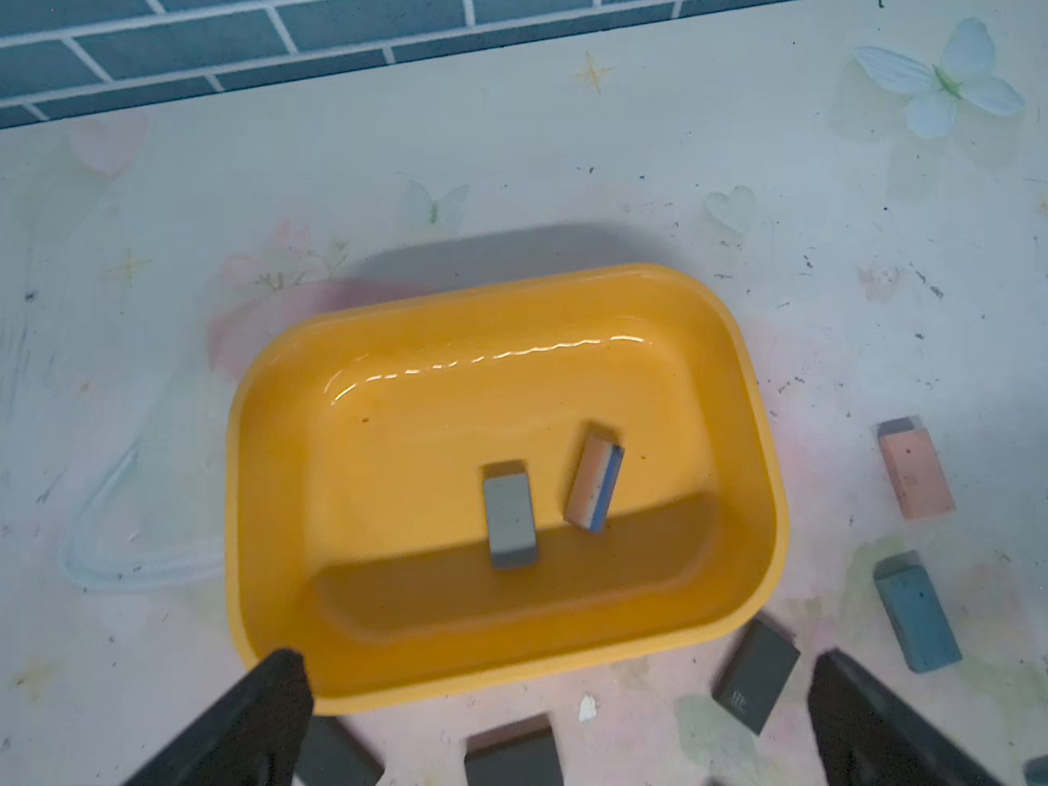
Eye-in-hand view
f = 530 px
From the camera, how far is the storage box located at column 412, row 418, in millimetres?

About 300 millimetres from the camera.

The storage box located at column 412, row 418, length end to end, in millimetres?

It's about 241 millimetres long.

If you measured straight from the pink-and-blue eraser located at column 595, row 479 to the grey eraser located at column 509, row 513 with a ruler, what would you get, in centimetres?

approx 4.7 centimetres

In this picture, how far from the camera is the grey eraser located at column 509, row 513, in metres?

Roughly 0.277 metres from the viewpoint.

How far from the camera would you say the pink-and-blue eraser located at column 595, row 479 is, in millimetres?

I'd estimate 279 millimetres.

